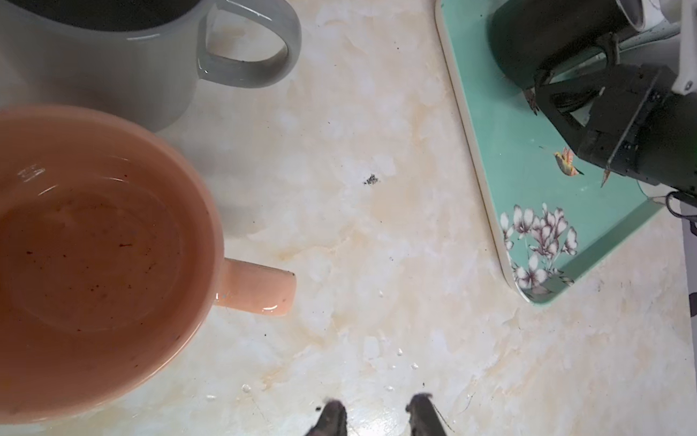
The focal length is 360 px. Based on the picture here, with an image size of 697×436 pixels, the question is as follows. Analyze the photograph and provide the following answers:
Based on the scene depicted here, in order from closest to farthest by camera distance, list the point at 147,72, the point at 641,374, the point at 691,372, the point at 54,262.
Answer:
the point at 147,72 < the point at 54,262 < the point at 641,374 < the point at 691,372

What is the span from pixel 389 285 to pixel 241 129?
0.149 metres

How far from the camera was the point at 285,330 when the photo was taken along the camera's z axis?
0.782 ft

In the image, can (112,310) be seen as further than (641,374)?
No

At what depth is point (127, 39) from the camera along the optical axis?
10.9 centimetres

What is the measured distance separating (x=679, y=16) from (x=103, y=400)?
36.8 cm

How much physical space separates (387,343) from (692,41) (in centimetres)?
28.4

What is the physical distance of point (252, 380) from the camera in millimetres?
228

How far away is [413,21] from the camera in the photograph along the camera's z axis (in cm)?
30.4

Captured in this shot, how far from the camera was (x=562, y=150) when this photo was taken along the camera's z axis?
0.385m

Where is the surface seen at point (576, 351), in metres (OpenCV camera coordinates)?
(0.256, 0.140, 0.381)

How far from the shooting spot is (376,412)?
26.5 centimetres

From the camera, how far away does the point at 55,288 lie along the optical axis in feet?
0.605

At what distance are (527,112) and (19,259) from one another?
0.404 metres

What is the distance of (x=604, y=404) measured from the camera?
0.400m

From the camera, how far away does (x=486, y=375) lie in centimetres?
31.7

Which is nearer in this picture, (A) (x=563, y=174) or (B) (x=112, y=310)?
(B) (x=112, y=310)

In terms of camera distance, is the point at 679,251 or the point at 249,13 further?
the point at 679,251

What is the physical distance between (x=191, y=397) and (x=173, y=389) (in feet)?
0.036

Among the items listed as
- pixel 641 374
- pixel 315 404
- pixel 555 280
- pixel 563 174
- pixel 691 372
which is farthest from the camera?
pixel 691 372

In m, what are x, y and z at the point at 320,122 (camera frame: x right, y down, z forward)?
(-0.019, -0.064, 0.259)

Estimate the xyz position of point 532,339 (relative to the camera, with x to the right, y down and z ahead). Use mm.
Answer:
(187, 115, 349)

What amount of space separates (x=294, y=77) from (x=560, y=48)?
23.4 centimetres
